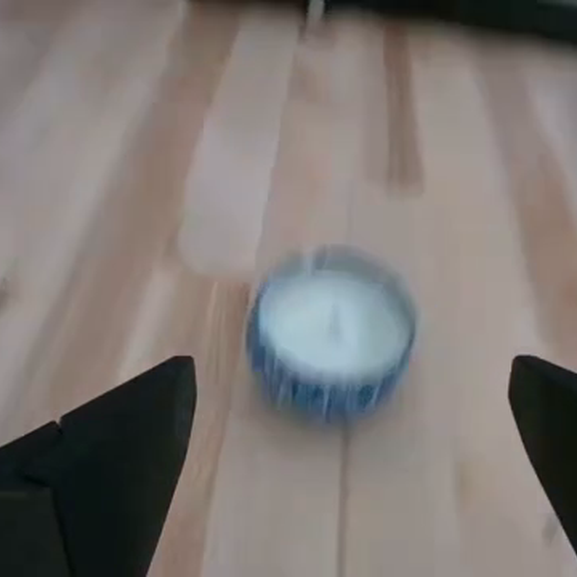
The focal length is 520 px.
gripper approach distance the blue-and-white patterned candle tin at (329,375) - 7.7 centimetres
